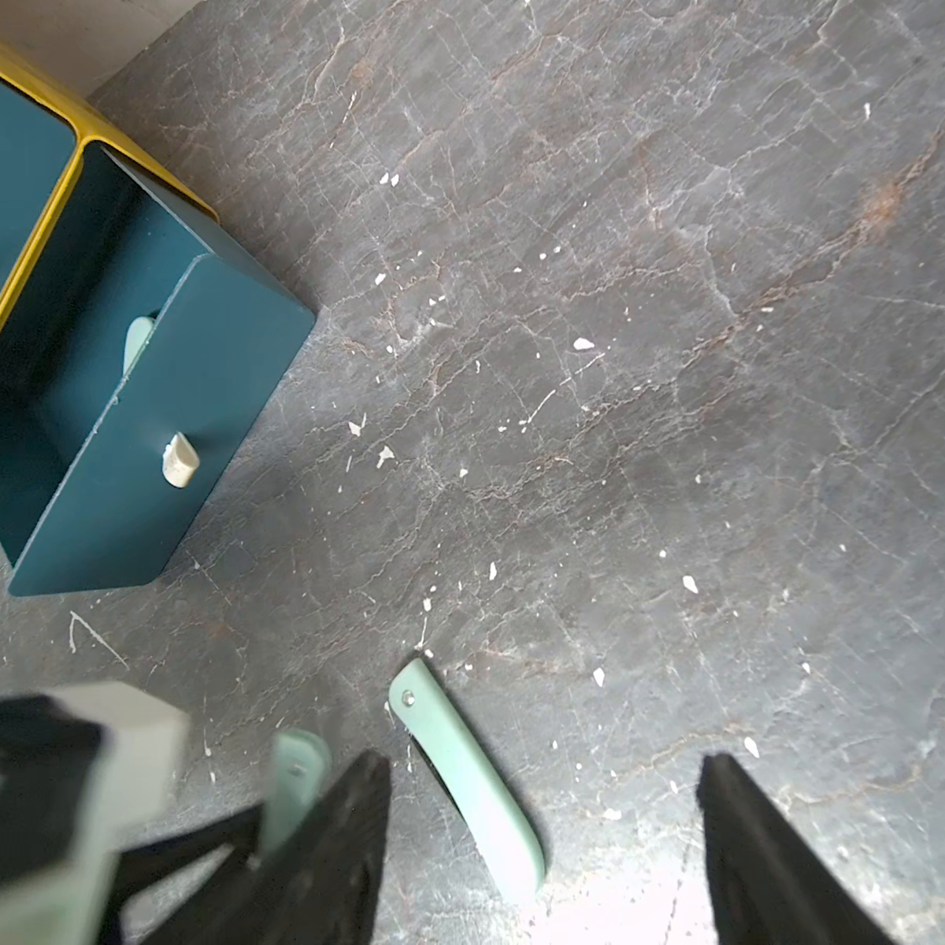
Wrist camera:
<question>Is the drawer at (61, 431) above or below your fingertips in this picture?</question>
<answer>The drawer at (61, 431) appears above the fingertips in the picture.</answer>
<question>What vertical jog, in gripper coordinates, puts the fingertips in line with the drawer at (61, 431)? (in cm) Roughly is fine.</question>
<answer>The gripper should go 4 centimetres down.</answer>
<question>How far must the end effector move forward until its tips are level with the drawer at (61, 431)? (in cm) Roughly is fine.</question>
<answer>26 centimetres or so.</answer>
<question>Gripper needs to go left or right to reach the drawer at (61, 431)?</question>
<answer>Left, I think.</answer>
